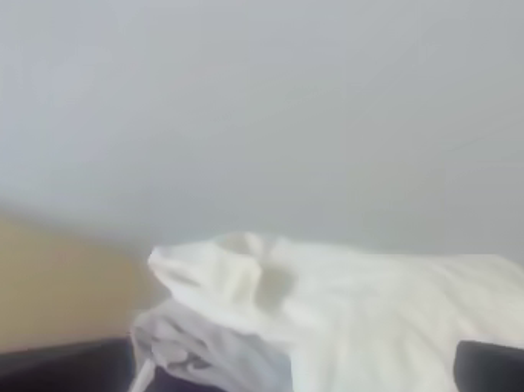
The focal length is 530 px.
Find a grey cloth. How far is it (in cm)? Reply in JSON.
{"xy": [218, 357], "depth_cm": 35.0}
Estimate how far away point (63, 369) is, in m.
0.079
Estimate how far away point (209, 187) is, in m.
0.747
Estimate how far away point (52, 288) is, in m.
0.475
